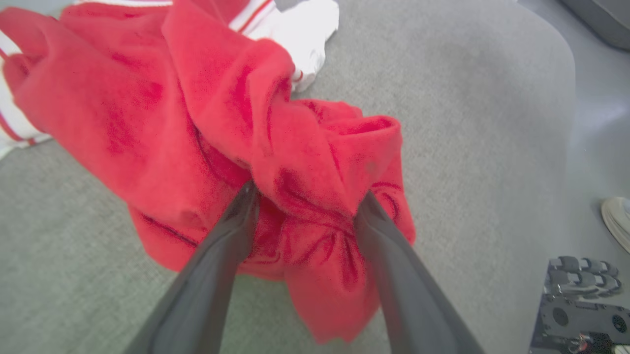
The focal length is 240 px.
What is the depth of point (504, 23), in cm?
30.2
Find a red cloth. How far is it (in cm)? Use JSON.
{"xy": [154, 91], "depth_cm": 11.7}
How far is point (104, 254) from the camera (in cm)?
10.7
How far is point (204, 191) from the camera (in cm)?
9.1
